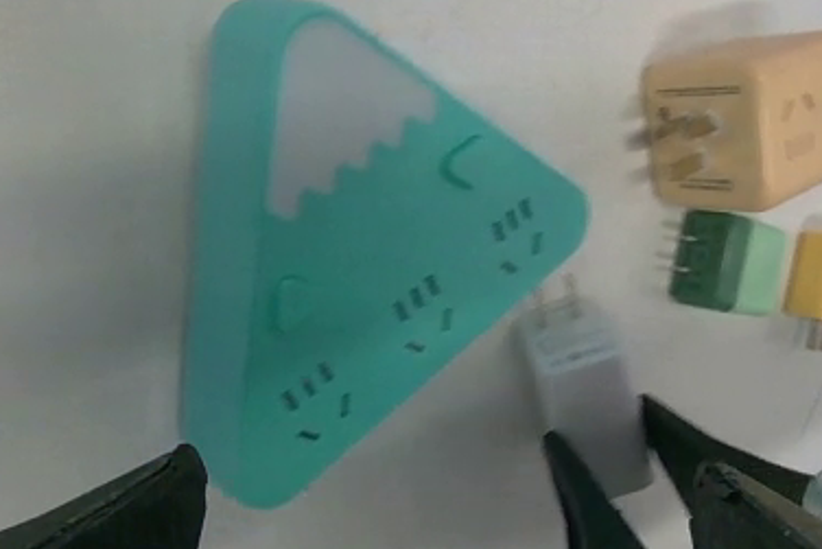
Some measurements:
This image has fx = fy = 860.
To push the tan adapter aside, should the gripper travel along the left or right part of the frame?
Answer: right
If the tan adapter rolls and bumps the teal power strip, does the teal power strip get pushed left or right as the camera sees it?
Answer: left
If a push sent the teal power strip sliding toward the white plug block at (x=586, y=401), which direction would it head from the camera's viewpoint, left or right?
Answer: right
If a vertical line through the gripper splits the frame and I delete the piece lacking the white plug block at (x=586, y=401), is it the left or right piece that gets deleted?
Answer: left
To crop the tan adapter out of the photo while keeping the teal power strip, which edge should you trim from: bottom or top?
Answer: top
